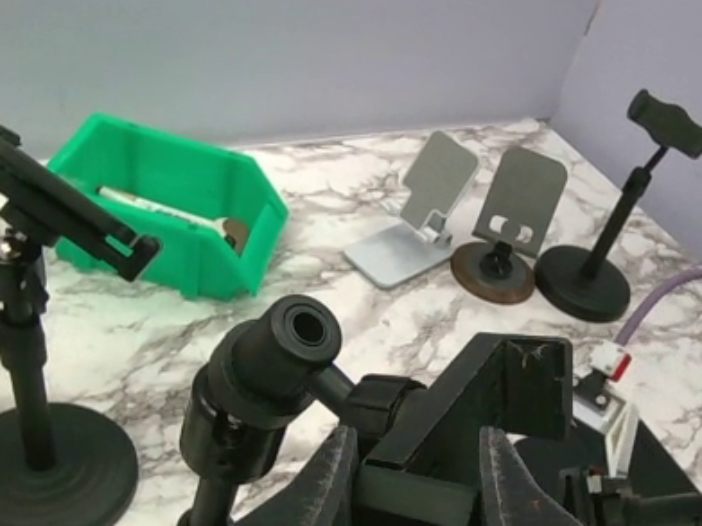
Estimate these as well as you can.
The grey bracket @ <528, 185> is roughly 0.065 m across.
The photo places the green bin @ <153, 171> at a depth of 0.638 m.
